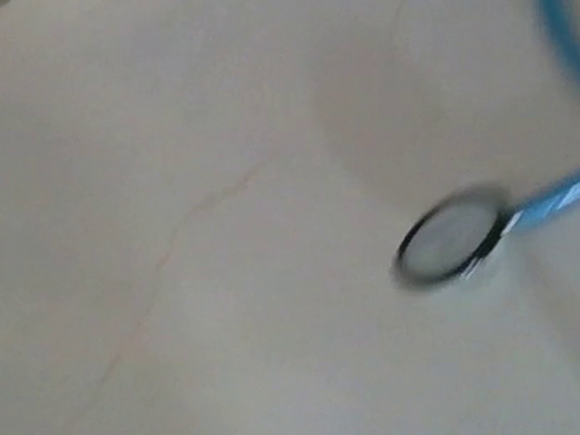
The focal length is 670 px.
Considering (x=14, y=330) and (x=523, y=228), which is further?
(x=14, y=330)

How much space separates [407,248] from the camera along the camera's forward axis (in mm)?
255

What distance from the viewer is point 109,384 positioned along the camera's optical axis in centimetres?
33.9

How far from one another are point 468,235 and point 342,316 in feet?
0.203

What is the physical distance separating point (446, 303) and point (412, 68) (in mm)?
102

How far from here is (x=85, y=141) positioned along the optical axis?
410 millimetres

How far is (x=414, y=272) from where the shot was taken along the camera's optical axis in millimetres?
250

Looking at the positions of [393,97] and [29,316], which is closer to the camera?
[393,97]

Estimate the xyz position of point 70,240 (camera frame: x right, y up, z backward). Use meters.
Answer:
(-0.130, -0.014, -0.391)

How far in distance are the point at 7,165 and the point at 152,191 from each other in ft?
0.517

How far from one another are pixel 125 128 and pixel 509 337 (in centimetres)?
25.3

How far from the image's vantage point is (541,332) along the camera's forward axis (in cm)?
22.6

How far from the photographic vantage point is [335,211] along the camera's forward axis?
28.7cm

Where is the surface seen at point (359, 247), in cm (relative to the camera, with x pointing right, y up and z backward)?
(2.8, -1.2, -27.5)

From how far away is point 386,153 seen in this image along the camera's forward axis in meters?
0.280

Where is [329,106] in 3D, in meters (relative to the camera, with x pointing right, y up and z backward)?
(0.018, 0.051, -0.305)

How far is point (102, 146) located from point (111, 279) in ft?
0.286

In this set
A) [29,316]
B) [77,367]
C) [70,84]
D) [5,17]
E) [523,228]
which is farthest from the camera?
[5,17]

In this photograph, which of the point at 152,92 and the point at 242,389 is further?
the point at 152,92

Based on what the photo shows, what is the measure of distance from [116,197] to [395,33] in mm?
181

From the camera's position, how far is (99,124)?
16.06 inches

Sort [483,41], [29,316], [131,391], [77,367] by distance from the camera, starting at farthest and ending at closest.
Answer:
1. [29,316]
2. [77,367]
3. [131,391]
4. [483,41]

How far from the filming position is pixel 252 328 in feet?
0.970
